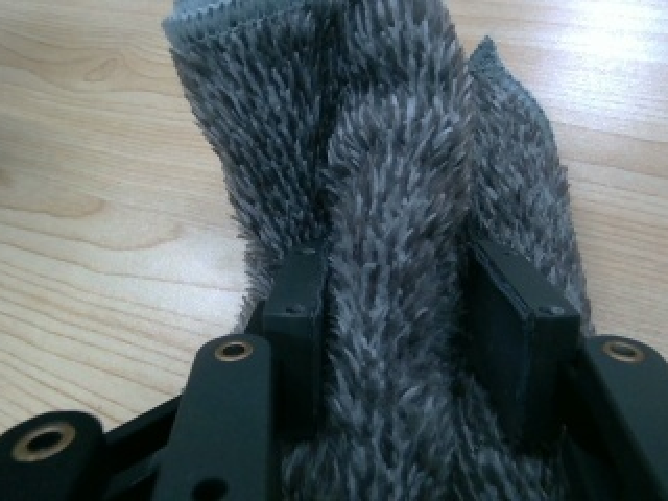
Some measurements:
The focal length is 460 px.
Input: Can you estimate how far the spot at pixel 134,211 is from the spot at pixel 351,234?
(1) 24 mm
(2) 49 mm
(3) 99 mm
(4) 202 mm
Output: (3) 99 mm
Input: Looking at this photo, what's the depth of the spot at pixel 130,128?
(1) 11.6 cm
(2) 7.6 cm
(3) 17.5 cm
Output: (3) 17.5 cm
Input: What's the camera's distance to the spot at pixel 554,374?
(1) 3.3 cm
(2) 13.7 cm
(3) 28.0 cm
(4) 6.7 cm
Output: (4) 6.7 cm
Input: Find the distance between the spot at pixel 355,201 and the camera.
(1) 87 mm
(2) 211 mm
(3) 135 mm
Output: (1) 87 mm
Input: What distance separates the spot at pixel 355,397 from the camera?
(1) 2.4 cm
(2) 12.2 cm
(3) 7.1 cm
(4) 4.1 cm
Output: (3) 7.1 cm
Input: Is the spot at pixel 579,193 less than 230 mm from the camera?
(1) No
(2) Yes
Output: (2) Yes
